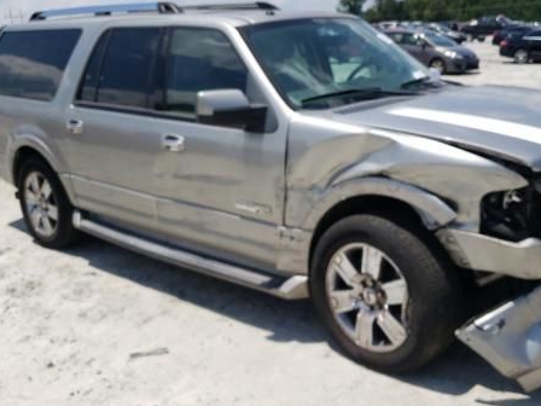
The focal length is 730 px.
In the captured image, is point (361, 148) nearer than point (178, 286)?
Yes

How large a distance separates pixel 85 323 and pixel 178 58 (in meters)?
1.80

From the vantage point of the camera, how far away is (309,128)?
3.91 meters

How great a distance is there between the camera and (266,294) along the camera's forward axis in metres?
5.05

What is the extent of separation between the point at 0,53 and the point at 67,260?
1998 mm

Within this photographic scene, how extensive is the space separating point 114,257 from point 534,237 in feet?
12.2

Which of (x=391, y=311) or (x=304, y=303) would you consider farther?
(x=304, y=303)

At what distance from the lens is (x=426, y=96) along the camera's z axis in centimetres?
428

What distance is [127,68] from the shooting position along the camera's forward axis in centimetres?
510

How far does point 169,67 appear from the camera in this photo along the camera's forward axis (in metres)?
4.76

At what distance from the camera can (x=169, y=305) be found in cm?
498

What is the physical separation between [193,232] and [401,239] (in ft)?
5.32

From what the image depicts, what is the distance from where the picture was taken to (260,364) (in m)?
4.08

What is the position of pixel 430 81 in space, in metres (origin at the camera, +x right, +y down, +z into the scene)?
(1.07, -0.81, 4.81)

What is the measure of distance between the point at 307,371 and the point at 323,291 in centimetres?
43

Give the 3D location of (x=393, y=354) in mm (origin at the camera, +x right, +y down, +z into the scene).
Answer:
(621, 767, 3702)

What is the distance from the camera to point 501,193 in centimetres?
334

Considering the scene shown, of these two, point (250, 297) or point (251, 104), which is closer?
point (251, 104)

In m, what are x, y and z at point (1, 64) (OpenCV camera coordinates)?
(-2.36, -1.22, 6.52)

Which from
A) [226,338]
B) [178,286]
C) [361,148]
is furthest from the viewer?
[178,286]

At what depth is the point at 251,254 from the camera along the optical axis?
4.38 m

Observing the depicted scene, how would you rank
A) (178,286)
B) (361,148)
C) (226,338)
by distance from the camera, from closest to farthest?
(361,148)
(226,338)
(178,286)

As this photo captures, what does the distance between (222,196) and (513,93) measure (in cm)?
187
